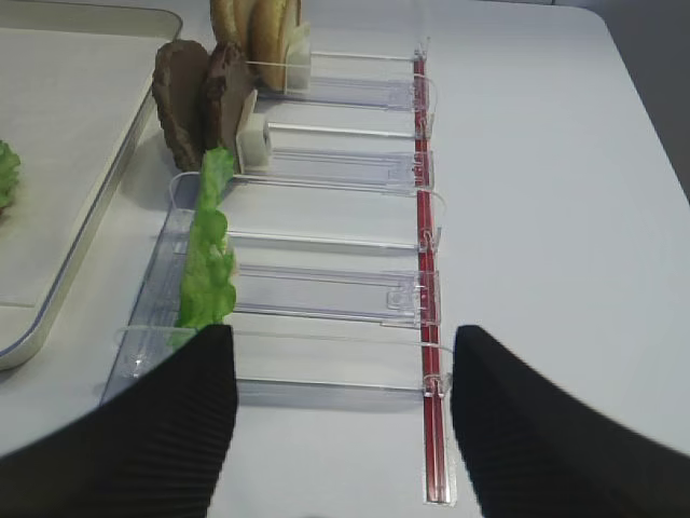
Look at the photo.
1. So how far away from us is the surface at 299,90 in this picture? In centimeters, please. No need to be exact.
around 47 centimetres
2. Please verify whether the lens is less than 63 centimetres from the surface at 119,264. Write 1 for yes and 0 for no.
1
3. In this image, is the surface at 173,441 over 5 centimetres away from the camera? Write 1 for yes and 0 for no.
1
